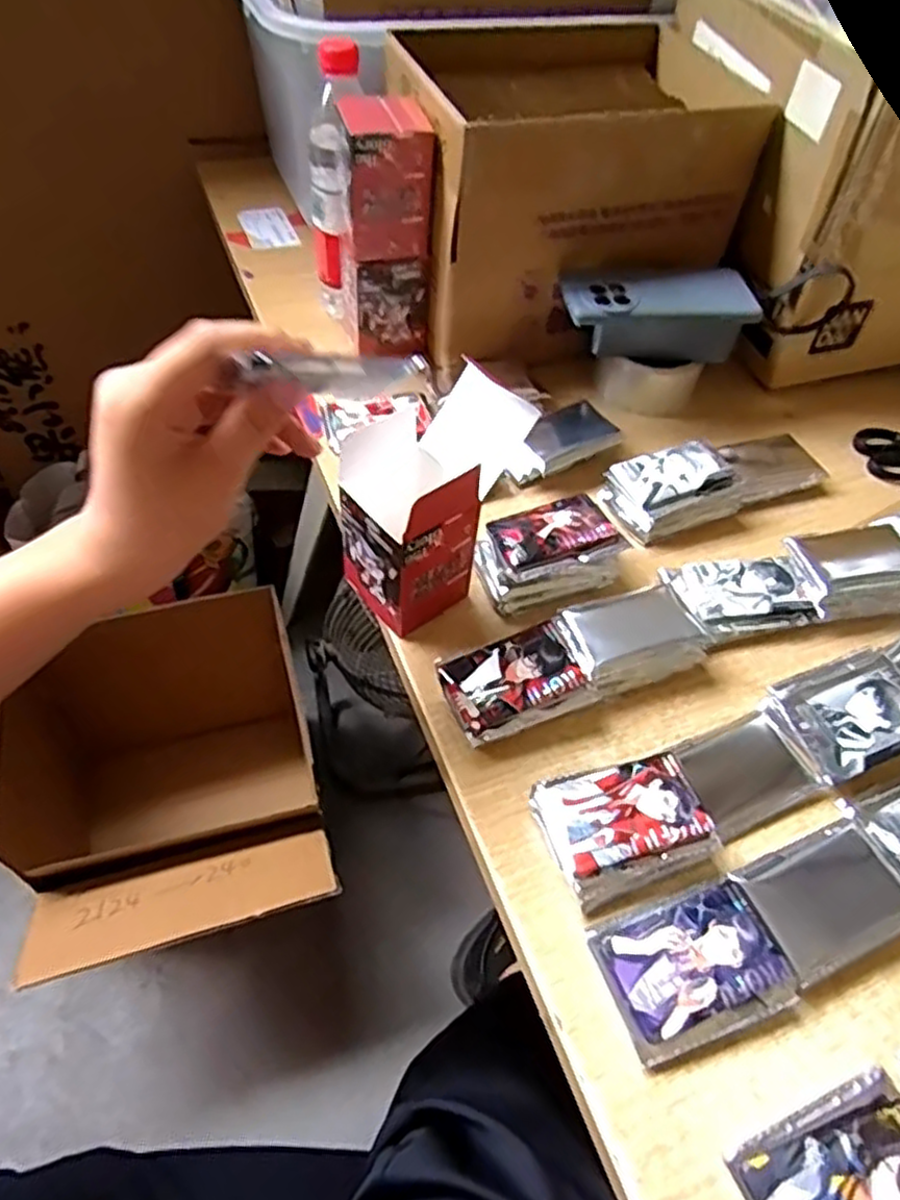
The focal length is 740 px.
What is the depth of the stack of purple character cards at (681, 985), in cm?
38.5
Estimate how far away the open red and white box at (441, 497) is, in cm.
49.2
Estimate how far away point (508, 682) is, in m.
0.465
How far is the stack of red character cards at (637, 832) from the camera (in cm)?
42.4
